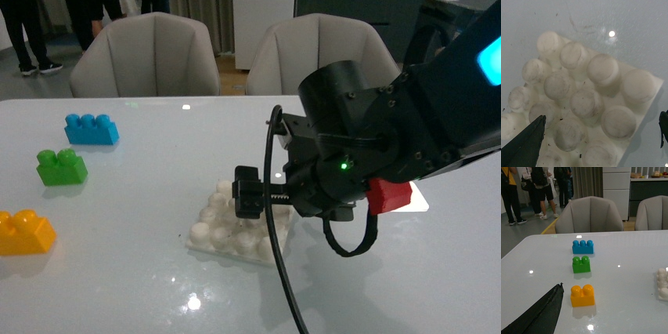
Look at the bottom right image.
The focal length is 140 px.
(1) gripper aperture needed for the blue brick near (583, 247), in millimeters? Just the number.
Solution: 64
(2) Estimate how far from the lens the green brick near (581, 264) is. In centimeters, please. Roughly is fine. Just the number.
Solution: 50
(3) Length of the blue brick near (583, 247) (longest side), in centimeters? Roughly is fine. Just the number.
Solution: 10
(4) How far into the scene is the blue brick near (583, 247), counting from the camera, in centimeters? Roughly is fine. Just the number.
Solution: 62
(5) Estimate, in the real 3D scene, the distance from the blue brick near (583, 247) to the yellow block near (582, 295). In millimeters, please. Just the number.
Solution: 290
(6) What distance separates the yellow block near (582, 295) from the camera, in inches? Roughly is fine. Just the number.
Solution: 15
